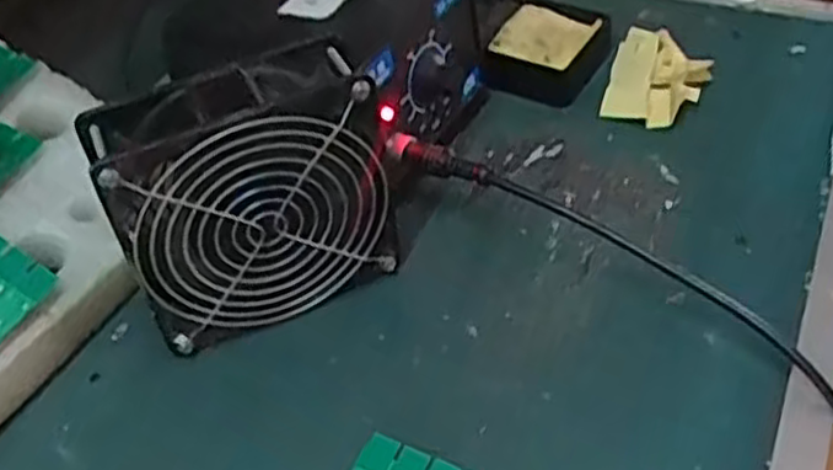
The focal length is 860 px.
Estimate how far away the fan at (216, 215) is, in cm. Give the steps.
Edge pixels: (94, 189), (377, 91)
True span: about 13.6 cm
Span in the image = sqrt((377 - 94)^2 + (189 - 91)^2) = 299 px
Distance from the camera = focal length * true span / span in the image = 860 * 13.6 / 299 = 39.1 cm
